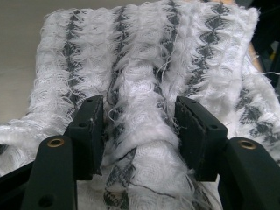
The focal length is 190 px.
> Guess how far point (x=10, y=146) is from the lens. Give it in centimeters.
That's 8.7 cm.
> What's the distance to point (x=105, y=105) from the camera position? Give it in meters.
Maybe 0.097 m.
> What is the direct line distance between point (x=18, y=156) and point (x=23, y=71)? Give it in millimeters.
About 65 mm, straight-line.
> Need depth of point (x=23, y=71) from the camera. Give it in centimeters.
Around 12.3 cm.
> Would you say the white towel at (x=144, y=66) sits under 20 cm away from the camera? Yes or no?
yes
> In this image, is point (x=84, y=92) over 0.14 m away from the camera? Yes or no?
no
